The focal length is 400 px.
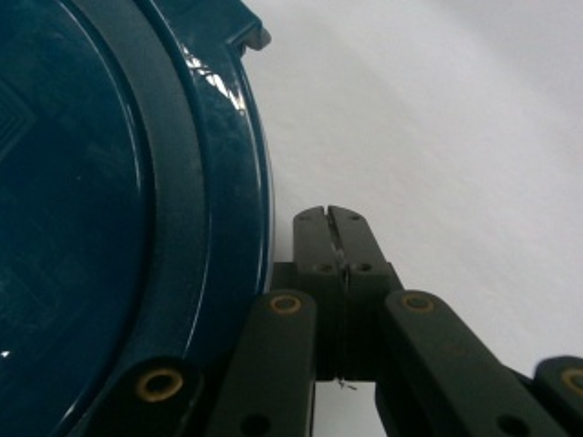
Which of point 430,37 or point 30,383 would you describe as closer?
point 30,383

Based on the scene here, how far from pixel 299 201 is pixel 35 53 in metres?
0.084

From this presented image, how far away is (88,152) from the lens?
0.099 metres

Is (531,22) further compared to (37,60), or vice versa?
(531,22)

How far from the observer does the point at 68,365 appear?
97mm

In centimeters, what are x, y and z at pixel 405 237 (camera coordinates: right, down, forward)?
(3.9, 0.7, 13.5)

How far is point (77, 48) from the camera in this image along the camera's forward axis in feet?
0.326

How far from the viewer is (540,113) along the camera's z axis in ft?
0.467

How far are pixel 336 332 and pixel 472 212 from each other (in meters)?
0.084

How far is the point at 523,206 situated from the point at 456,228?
0.086 ft

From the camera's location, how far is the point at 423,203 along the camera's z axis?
137 mm

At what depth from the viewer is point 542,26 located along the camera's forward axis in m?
0.145

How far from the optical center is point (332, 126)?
13.8 centimetres

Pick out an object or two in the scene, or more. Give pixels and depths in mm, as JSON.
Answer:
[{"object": "round dark teal lid", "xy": [44, 182], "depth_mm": 98}]

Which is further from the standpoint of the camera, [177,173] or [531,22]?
[531,22]

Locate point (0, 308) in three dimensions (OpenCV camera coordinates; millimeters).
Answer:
(-72, 22, 97)

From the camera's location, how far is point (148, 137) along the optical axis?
0.320 feet
